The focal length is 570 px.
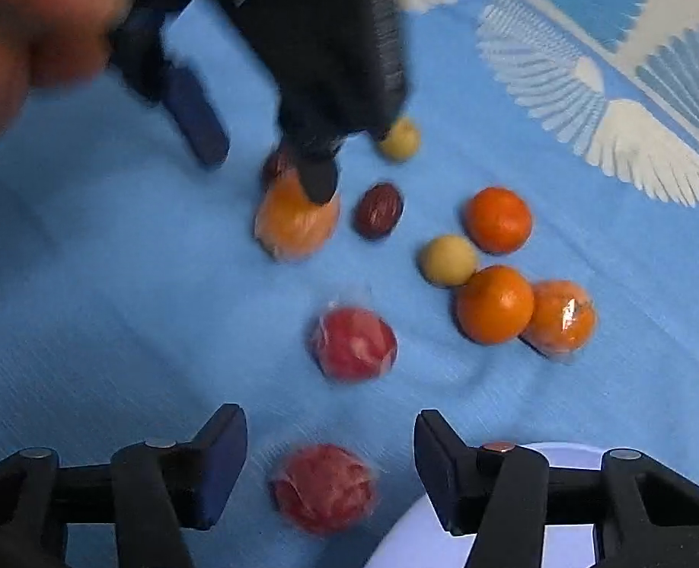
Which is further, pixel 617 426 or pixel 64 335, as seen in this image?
pixel 617 426

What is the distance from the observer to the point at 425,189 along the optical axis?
13.21 inches

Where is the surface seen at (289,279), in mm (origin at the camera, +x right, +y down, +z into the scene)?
(-28, -2, 263)

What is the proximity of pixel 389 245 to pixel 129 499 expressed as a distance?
0.774 feet

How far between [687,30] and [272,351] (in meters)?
0.49

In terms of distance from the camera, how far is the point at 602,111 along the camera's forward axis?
0.47 meters

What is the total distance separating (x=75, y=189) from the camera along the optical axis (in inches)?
9.92

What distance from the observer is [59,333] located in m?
0.21

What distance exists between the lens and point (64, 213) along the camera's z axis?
243 millimetres

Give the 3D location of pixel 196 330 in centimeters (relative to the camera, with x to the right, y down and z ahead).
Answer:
(-6.4, 1.9, 23.2)

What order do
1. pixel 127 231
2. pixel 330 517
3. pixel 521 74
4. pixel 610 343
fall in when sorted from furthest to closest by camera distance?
pixel 521 74 > pixel 610 343 > pixel 127 231 > pixel 330 517

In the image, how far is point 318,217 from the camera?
0.25 metres

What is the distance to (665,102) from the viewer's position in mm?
479

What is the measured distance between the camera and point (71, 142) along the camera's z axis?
269 millimetres

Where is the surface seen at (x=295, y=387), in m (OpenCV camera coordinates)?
(-0.022, 0.043, 0.232)

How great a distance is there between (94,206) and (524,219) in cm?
23.1

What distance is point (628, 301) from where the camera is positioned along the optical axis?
1.097 ft

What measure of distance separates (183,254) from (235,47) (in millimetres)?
182

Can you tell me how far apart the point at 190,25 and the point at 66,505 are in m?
0.35

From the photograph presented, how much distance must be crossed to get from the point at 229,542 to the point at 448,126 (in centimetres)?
30.5

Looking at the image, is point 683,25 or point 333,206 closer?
point 333,206

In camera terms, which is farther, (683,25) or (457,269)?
(683,25)

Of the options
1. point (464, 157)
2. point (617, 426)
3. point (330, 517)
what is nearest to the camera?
point (330, 517)
